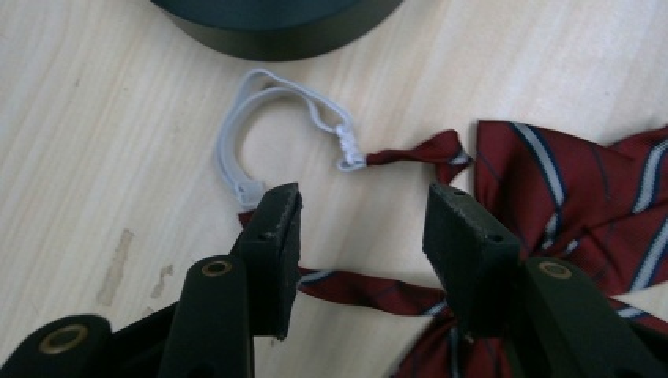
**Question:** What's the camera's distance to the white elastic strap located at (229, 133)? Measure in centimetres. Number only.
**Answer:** 16.0

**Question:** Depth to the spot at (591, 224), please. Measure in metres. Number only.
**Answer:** 0.142

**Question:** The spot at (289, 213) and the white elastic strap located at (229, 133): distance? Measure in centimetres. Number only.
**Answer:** 8.9

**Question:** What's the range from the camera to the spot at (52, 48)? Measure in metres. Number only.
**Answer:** 0.172

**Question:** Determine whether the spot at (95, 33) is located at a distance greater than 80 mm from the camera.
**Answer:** yep

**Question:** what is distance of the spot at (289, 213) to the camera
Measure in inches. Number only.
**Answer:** 3.4

